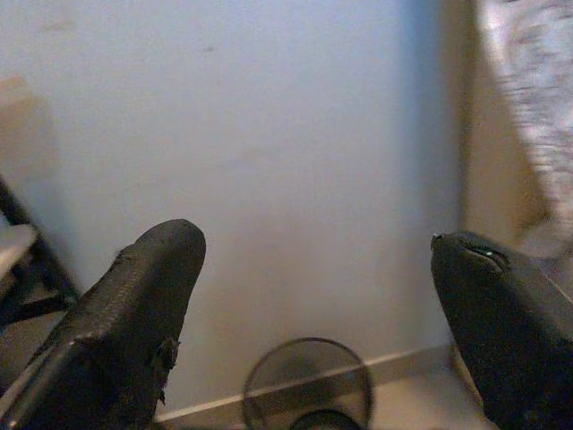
(1) I'm wondering how far the surface at 60,126 is from the surface at 206,68.
Options: 10 cm | 22 cm
Solution: 22 cm
(2) What's the camera depth reading for the surface at 347,121?
Options: 114 cm | 57 cm | 81 cm
Solution: 57 cm
(3) What's the distance from my viewpoint to the surface at 183,182?
Options: 15 cm | 58 cm | 30 cm | 114 cm
Solution: 58 cm
(4) What's the 3D distance the surface at 168,133 to the surface at 183,182?
Options: 16 cm | 8 cm
Solution: 8 cm
